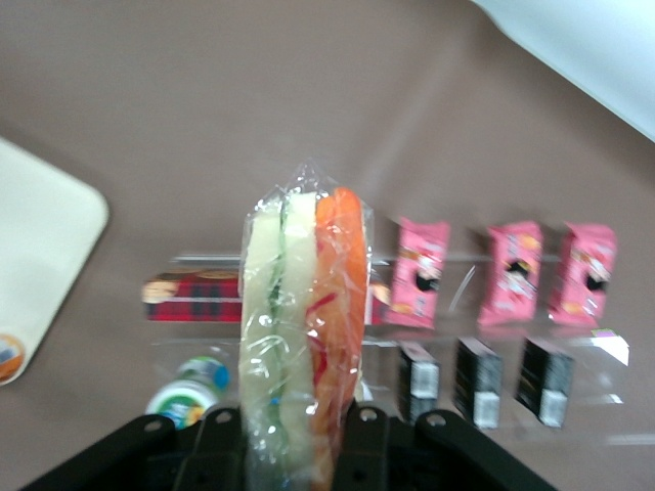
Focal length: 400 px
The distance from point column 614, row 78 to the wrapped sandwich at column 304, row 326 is 55.5 centimeters.
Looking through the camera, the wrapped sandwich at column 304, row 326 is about 13.0 centimeters away.
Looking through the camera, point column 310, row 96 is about 48.6 centimeters away.
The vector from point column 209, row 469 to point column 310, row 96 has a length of 46.7 centimeters.
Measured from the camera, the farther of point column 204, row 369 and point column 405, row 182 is point column 405, row 182.
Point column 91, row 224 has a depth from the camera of 47.2 centimeters.
